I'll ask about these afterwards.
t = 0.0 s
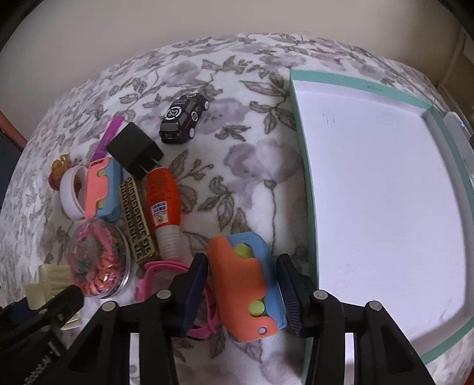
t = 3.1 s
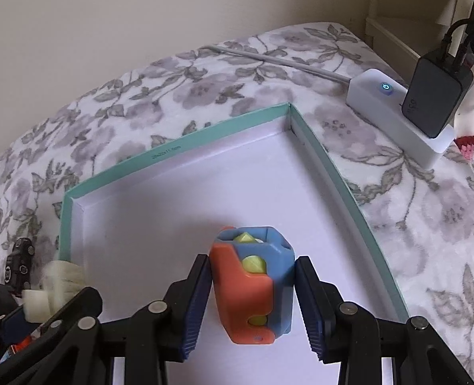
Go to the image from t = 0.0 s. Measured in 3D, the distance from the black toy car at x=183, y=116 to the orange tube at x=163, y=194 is 8.0cm.
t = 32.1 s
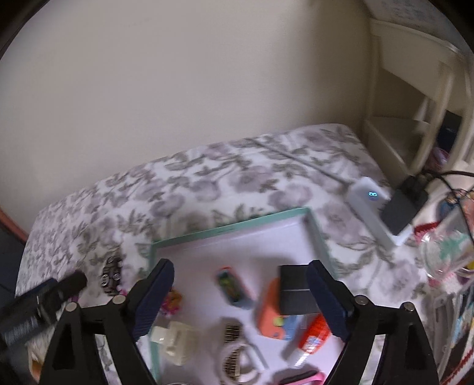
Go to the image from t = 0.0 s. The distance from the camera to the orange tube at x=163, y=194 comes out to 13.9cm.
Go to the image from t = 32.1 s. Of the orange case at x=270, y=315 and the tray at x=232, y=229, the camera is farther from the tray.
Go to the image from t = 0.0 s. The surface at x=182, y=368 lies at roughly 9.5cm from the camera.
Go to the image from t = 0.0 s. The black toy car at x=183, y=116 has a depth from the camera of 16.9cm.
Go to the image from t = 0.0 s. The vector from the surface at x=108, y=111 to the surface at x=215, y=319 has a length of 32.9cm.
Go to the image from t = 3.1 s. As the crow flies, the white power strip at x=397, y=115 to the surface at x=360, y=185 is 7.5cm.
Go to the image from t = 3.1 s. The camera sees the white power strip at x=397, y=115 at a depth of 17.4cm.
